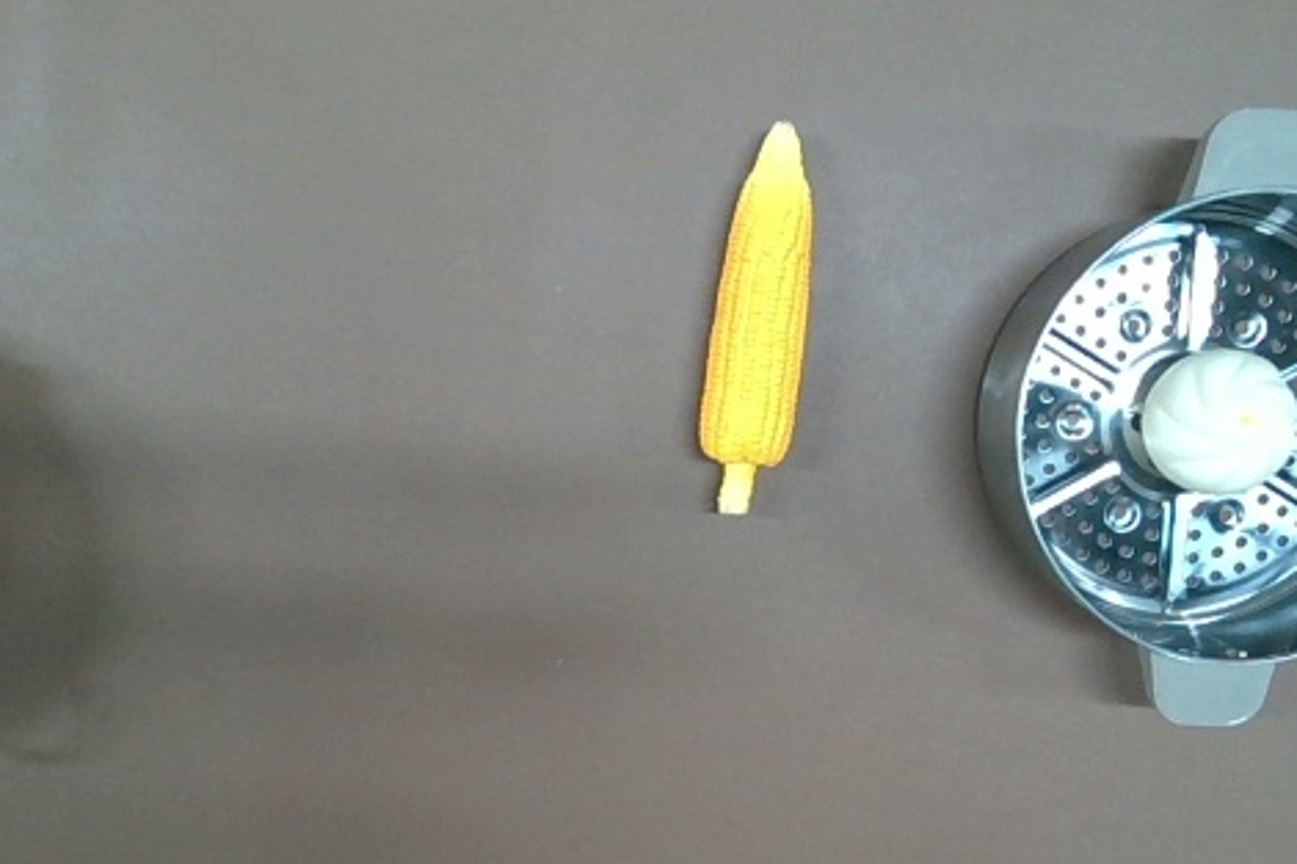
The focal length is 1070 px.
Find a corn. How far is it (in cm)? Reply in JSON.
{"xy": [757, 335], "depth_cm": 55.6}
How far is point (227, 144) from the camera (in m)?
0.59
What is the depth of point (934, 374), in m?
0.60
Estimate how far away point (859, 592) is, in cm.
62.0
